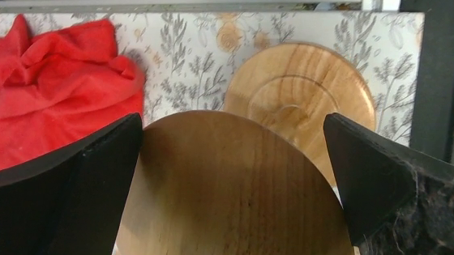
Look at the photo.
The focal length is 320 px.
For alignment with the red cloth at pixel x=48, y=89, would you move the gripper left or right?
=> left
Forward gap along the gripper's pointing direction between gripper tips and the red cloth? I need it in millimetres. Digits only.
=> 177
